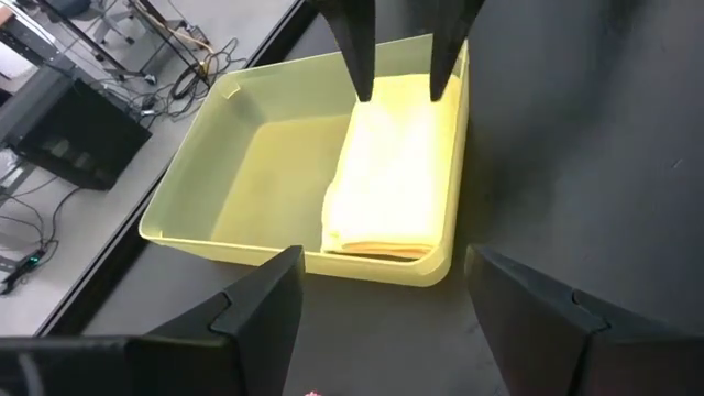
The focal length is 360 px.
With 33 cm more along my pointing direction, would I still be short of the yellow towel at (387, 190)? No
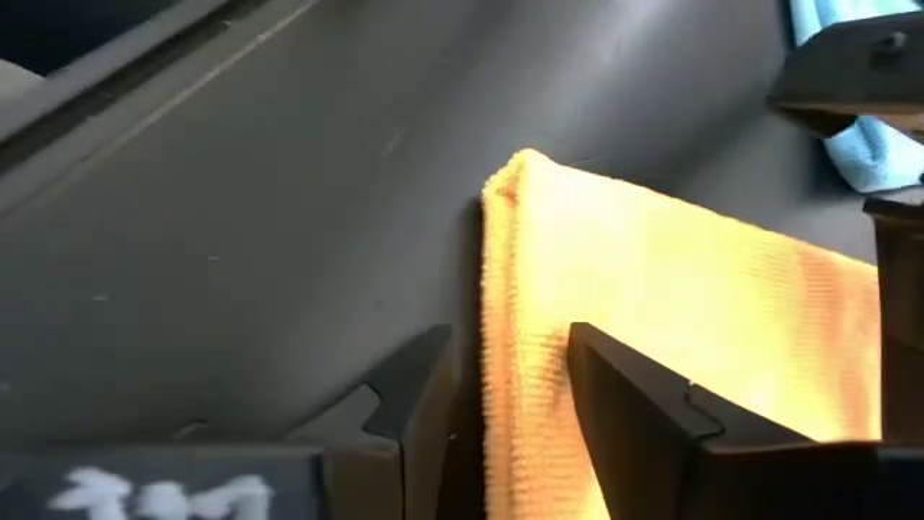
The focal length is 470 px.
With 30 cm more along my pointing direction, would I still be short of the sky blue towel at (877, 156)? No
